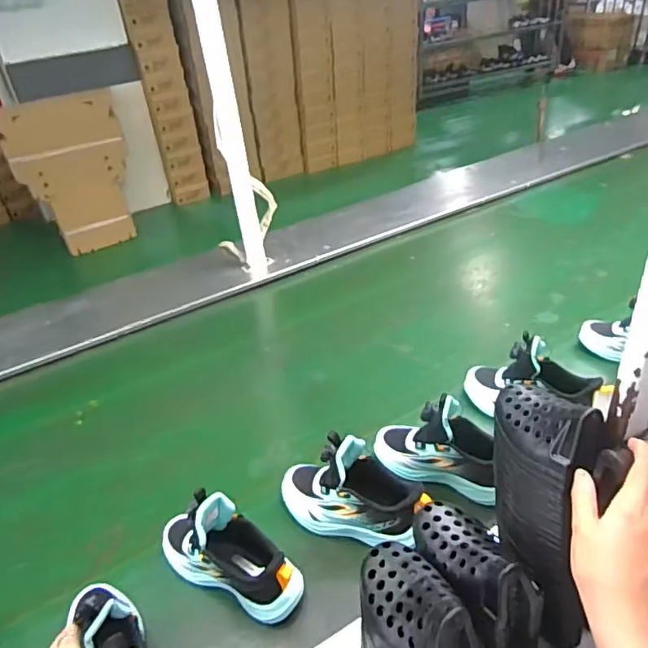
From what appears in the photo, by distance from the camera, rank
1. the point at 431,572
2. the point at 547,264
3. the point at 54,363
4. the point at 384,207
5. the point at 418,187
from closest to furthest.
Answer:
the point at 431,572 < the point at 54,363 < the point at 547,264 < the point at 384,207 < the point at 418,187

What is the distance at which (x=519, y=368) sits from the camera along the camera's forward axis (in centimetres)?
80.1

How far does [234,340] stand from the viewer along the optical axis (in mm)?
1091

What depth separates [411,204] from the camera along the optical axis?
154.4 cm

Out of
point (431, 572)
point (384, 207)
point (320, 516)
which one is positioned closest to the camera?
point (431, 572)

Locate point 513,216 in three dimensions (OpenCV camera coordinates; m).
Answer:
(0.497, -0.281, 1.406)

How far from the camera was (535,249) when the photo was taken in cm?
127.4

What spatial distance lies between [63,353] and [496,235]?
1039 millimetres

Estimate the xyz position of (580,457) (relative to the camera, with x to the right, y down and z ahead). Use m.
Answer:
(0.236, 0.123, 0.492)

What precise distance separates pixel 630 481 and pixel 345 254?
0.930m

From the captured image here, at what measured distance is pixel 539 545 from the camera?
538 millimetres

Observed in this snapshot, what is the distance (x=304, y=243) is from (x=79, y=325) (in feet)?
1.774

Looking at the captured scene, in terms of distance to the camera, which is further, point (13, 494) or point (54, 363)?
point (54, 363)

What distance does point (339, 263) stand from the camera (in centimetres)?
126.7

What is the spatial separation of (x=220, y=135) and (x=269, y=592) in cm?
86.7

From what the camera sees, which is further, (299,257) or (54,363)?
(299,257)

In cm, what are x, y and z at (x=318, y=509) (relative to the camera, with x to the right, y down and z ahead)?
(-0.7, 23.6, 68.4)

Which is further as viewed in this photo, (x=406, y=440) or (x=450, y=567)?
(x=406, y=440)

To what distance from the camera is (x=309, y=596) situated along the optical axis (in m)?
0.627

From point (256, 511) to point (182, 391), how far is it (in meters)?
0.317

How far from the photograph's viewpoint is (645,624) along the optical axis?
390 mm

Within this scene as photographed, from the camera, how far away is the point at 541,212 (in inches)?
54.66

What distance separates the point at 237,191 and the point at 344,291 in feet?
1.047
